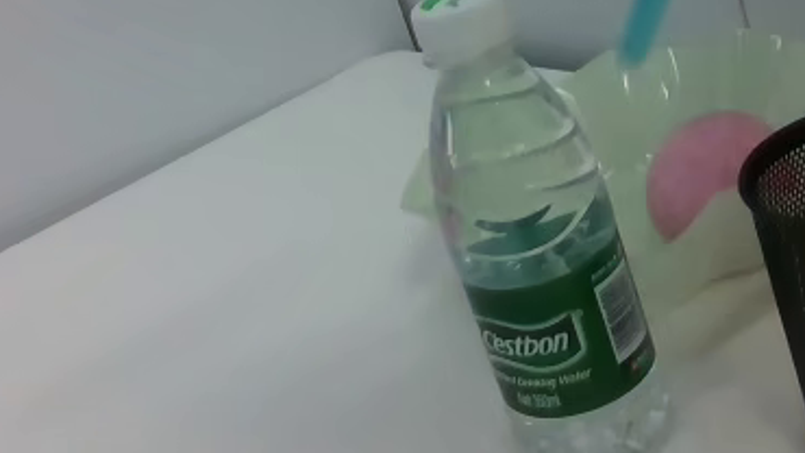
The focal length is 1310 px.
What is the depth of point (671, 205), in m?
0.57
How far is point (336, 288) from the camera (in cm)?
67.9
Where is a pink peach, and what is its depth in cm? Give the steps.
Position in the image: (710, 164)
Edges: (651, 215), (751, 115)
Apparent size = √((751 − 651)² + (215 − 115)²) = 141 px
Actual size ≈ 6.2 cm
Depth = focal length × actual size / apparent size = 1310 × 6.2 / 141 = 57.6 cm
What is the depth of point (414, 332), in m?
0.61
